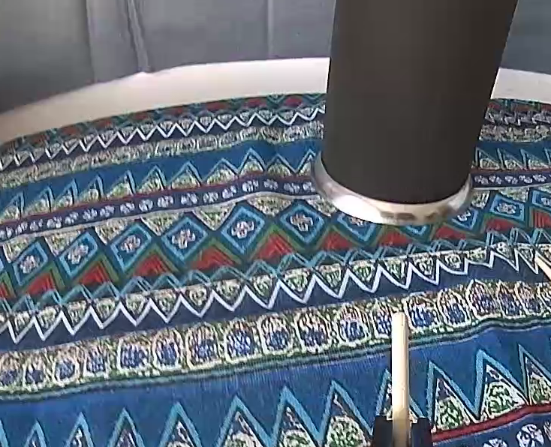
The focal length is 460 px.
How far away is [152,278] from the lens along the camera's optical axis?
0.258 m

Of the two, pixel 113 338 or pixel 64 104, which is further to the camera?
pixel 64 104

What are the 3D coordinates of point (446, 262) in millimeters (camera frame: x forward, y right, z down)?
(257, 99, 22)

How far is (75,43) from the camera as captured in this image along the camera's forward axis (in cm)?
48.7

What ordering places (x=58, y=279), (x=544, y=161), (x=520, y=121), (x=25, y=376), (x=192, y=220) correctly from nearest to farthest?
(x=25, y=376)
(x=58, y=279)
(x=192, y=220)
(x=544, y=161)
(x=520, y=121)

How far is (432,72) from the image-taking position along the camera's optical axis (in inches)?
9.22

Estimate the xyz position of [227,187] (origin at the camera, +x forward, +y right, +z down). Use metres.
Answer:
(0.327, -0.035, -0.026)

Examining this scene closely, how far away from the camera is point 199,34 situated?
0.503 metres

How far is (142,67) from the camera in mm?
519

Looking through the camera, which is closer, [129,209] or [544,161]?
[129,209]

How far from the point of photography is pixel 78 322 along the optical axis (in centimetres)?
23.7

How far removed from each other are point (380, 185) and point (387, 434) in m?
0.203

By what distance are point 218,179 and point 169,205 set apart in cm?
4.4

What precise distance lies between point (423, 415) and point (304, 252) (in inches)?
4.57

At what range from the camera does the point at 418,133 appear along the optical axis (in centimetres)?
25.9

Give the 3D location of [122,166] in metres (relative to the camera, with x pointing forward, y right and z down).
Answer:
(0.361, -0.125, -0.050)

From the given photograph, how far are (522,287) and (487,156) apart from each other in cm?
16.5

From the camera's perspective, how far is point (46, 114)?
53.2cm

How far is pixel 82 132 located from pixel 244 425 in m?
0.337

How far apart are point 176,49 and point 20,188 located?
0.247m

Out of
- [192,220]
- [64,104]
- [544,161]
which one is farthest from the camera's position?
[64,104]

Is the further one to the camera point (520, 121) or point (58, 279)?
point (520, 121)

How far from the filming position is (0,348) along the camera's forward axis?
0.736 ft
